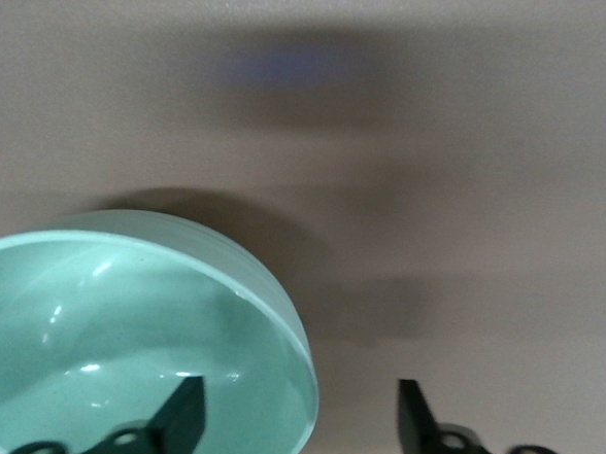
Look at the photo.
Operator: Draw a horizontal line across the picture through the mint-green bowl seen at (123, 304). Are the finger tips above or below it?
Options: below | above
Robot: below
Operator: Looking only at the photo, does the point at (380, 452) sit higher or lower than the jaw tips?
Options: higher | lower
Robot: lower
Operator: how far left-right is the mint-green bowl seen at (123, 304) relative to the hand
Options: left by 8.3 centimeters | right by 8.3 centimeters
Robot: left by 8.3 centimeters
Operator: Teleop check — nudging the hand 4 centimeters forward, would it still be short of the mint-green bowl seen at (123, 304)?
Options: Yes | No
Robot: No
